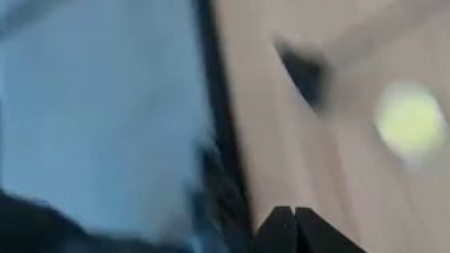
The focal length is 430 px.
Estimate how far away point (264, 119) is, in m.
0.424
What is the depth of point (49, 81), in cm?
190.4
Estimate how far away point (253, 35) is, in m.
0.446
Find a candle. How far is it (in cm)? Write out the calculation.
Position in the image: (412, 122)
Edges: (383, 139), (435, 101)
Size in pixels = √((435 - 383)² + (139 - 101)²) = 64 px
Actual size ≈ 4.7 cm
Depth = focal length · actual size / size in pixels = 430 · 4.7 / 64 = 31.6 cm
